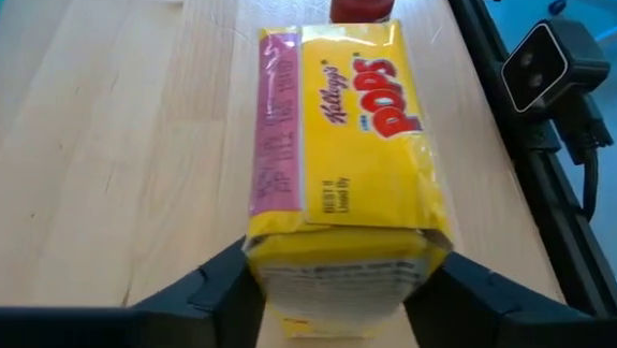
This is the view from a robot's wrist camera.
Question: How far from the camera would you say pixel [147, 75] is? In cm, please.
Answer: 25.2 cm

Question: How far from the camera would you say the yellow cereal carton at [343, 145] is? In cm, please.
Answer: 7.4 cm

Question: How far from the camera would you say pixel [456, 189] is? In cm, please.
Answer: 21.7 cm

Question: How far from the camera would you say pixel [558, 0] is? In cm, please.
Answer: 170.2 cm

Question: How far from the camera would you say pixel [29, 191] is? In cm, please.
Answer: 20.0 cm

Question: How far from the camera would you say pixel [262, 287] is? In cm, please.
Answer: 8.4 cm

